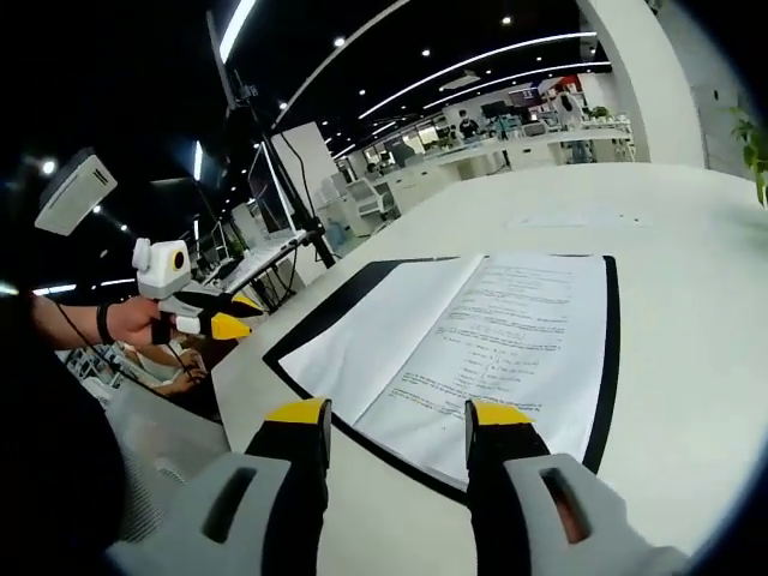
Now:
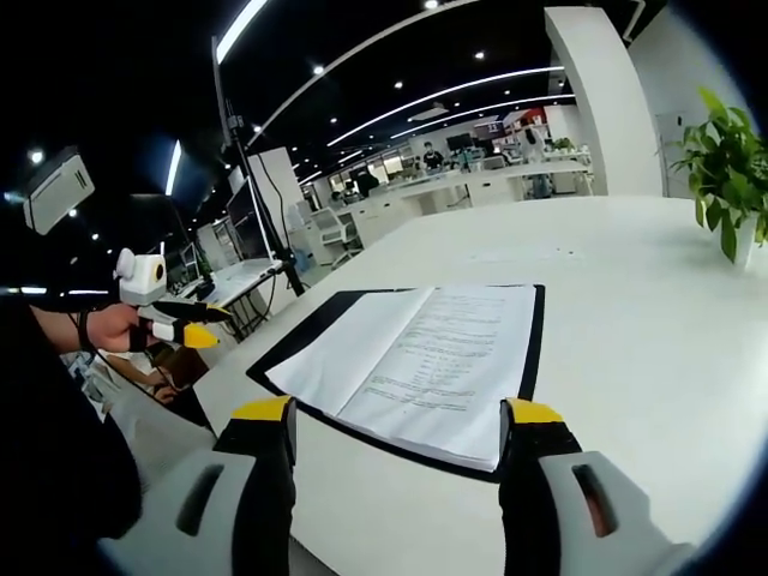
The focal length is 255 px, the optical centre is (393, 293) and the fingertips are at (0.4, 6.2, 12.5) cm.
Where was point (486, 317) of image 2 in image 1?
[551, 295]
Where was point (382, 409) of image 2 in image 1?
[413, 422]
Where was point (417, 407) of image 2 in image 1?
[460, 422]
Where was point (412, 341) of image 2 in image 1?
[457, 325]
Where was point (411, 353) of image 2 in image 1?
[455, 342]
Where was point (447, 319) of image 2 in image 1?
[502, 296]
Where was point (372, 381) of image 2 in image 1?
[403, 378]
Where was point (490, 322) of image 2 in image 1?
[557, 302]
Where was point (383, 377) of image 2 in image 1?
[417, 375]
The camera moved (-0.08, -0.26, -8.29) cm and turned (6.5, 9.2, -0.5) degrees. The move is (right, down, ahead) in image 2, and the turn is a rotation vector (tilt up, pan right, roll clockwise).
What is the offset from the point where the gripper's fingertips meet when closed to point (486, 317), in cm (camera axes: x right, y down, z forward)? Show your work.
Match in image 1: (551, 295)
Lens distortion: too large to triangulate
Depth ≈ 34.5 cm
Right of the camera ≈ 13.2 cm
Down from the camera ≈ 3.4 cm
From the fingertips = (right, down, depth) - fingertips = (13.2, 3.4, 34.5) - (0.4, 6.2, 12.5) = (12.8, -2.8, 22.0) cm
Between the fingers? no
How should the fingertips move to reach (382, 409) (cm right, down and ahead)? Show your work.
Match in image 1: (413, 422)
Lens distortion: small
Without the rotation = (413, 422) rotated by (-6.5, -9.2, 0.5) degrees = (371, 461)
Parallax in y = 461 - 409 = 52 px
Pixels from centre = 461 - 293 = 168 px
Depth = (focal length * move down - pixels from centre * move ahead) / parallax = (255 * (-0.26) - 168 * (-8.29)) / 52 = (-66.3 - (-1392.72)) / 52 = 1326.42 / 52 = 25.5 cm
Right of the camera ≈ -1.3 cm
Down from the camera ≈ 12.5 cm
From the fingertips = (right, down, depth) - fingertips = (-1.3, 12.5, 25.5) - (0.4, 6.2, 12.5) = (-1.7, 6.3, 13.0) cm
Between the fingers? no
